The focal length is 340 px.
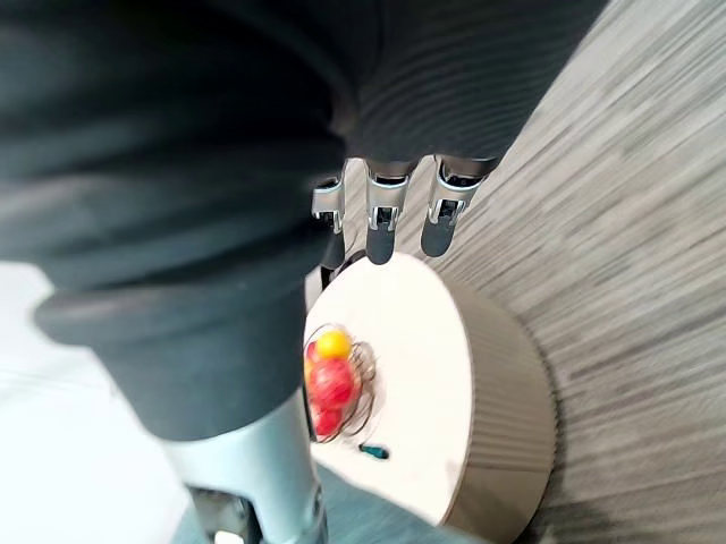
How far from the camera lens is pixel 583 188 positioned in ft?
2.364

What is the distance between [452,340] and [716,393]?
367mm

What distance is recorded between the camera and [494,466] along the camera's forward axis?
1.652ft

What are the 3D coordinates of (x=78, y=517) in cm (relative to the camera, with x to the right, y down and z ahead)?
(-54.8, 45.9, 66.7)

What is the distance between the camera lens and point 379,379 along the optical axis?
62.7 cm

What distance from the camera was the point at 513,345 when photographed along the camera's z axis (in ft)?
2.003

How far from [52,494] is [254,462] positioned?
91.3cm

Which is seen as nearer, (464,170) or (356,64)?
(356,64)

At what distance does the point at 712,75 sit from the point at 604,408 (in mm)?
614

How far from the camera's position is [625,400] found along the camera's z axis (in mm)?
558

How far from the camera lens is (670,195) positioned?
0.586m

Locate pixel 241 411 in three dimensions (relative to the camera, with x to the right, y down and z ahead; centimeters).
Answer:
(-2.2, 2.4, 6.5)

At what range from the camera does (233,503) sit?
0.073 meters

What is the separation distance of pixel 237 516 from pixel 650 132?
887mm

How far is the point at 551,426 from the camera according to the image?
609 mm

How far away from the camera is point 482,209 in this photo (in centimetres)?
94.2

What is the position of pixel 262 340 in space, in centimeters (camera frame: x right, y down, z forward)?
(-1.7, 1.0, 6.2)

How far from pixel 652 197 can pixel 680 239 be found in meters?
0.097

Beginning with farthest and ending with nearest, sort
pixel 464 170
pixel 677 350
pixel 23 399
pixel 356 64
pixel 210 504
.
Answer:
1. pixel 23 399
2. pixel 677 350
3. pixel 464 170
4. pixel 210 504
5. pixel 356 64

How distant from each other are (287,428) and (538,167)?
94.3 centimetres

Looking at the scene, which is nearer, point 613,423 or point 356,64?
point 356,64

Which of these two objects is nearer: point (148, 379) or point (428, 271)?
point (148, 379)

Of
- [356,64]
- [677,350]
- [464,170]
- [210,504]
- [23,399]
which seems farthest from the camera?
[23,399]
